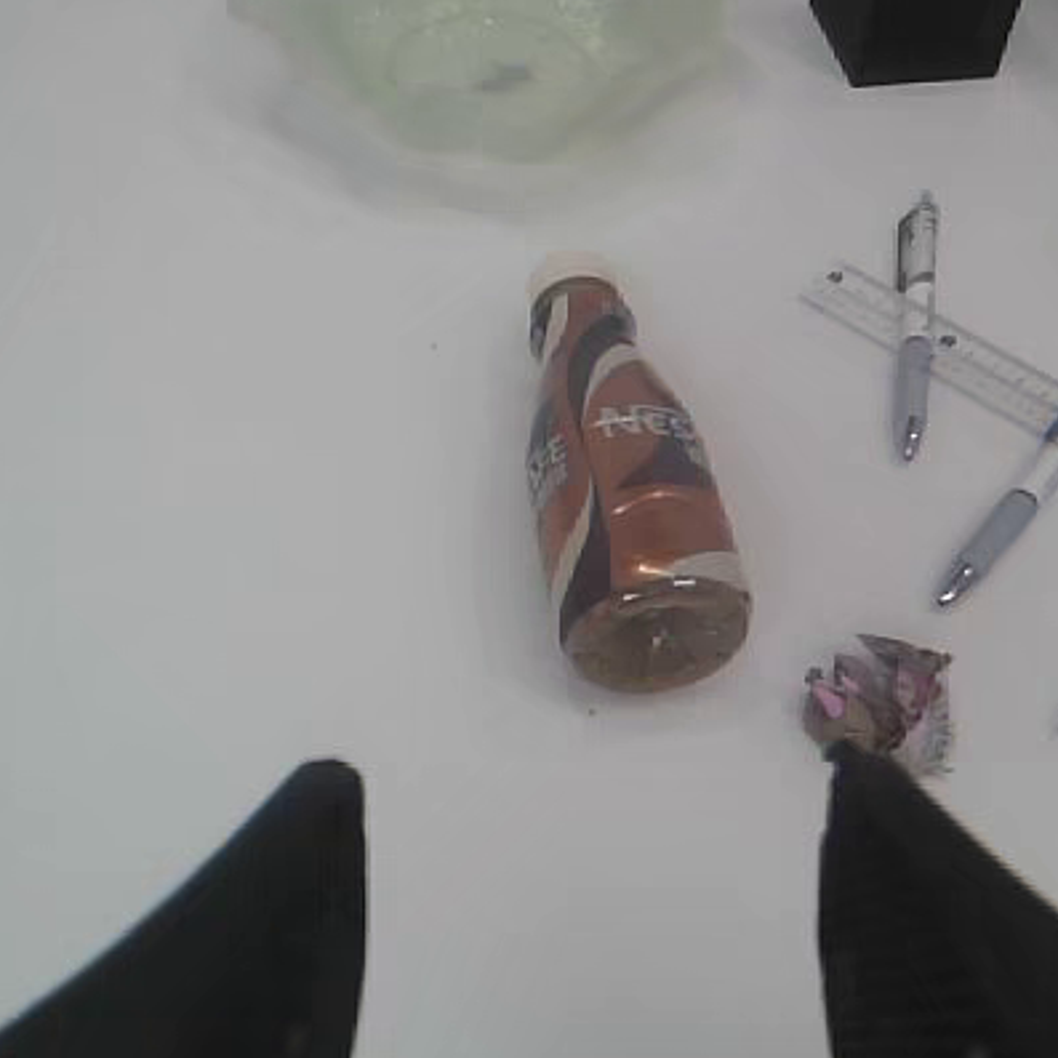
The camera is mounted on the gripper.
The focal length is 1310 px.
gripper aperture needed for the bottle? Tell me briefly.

Roughly 2 inches.

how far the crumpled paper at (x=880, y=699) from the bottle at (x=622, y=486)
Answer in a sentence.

It's about 4 inches.

